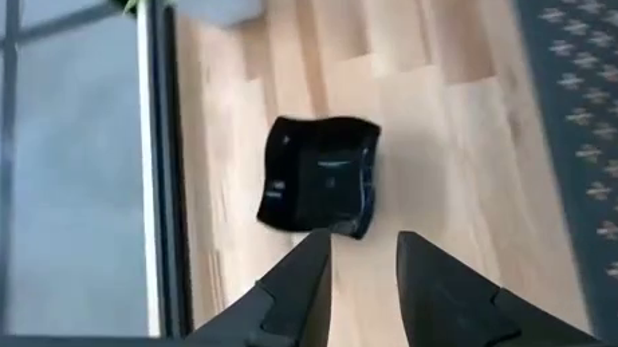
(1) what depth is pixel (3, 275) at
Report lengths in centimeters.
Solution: I'd say 163 cm.
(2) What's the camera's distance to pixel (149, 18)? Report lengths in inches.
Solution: 17 in or so.
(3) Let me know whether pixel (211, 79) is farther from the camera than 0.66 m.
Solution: nope
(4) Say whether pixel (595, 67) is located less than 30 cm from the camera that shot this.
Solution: yep
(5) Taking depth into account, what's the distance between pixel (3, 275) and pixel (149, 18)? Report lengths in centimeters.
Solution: Estimated: 162 cm.
